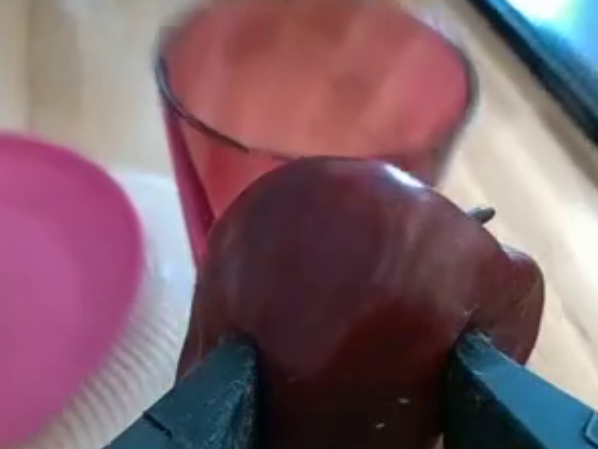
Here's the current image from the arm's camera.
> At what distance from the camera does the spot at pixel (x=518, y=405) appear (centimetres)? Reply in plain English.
The spot at pixel (x=518, y=405) sits 7.6 cm from the camera.
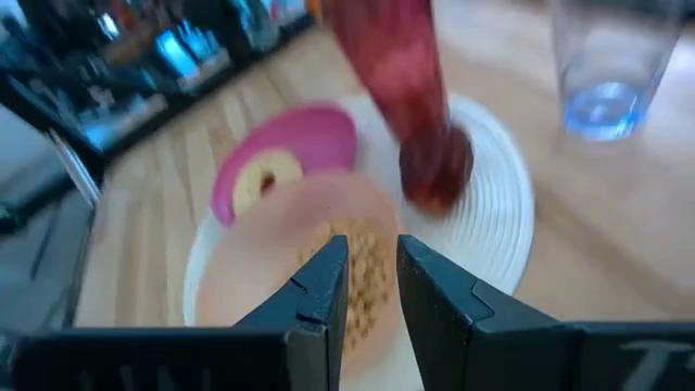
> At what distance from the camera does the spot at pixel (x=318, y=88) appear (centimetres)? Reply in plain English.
The spot at pixel (x=318, y=88) sits 61.1 cm from the camera.
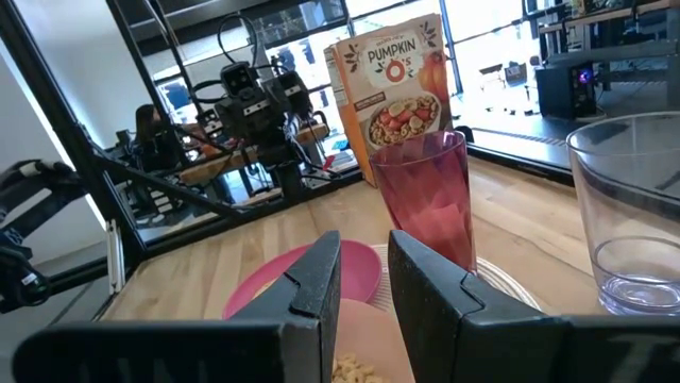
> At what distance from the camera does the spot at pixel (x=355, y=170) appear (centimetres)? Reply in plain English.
The spot at pixel (x=355, y=170) sits 86.6 cm from the camera.
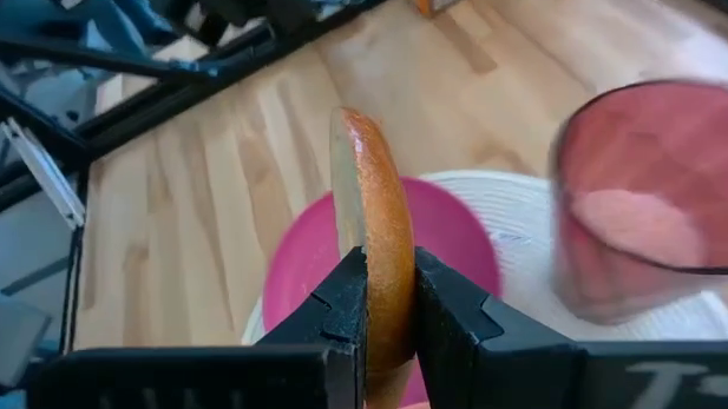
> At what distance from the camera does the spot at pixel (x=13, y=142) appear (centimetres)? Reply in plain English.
The spot at pixel (x=13, y=142) sits 53.0 cm from the camera.
